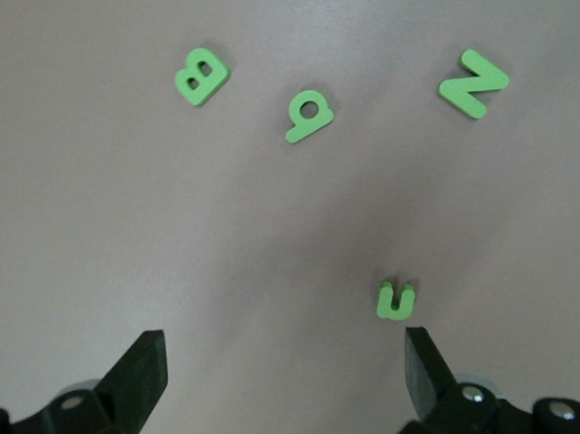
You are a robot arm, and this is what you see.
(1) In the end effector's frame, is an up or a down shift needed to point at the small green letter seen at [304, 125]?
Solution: Up
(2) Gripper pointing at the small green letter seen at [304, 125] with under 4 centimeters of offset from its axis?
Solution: No
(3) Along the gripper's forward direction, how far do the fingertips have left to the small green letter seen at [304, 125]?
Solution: 9.2 centimeters
